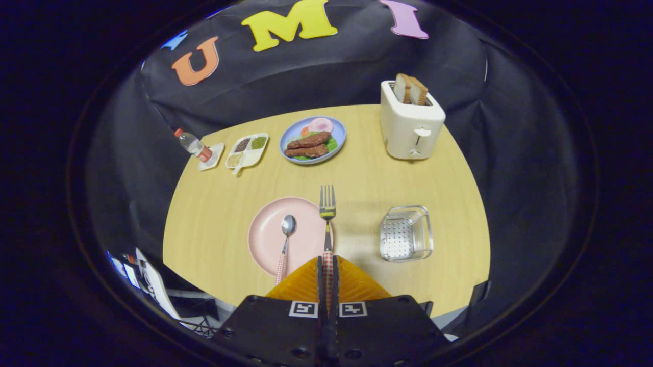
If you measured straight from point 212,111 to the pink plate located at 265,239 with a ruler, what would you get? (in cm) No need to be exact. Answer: 80 cm.
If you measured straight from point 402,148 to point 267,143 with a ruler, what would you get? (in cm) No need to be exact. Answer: 43 cm.
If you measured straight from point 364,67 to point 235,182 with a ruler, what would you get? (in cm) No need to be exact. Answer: 69 cm.
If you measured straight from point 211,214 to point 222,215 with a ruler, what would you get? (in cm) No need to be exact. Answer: 5 cm.
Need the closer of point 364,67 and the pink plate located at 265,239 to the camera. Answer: The pink plate located at 265,239.
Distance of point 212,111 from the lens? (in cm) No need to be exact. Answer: 60 cm.
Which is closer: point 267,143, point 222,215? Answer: Point 222,215.
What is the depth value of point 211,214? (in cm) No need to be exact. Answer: 41 cm.
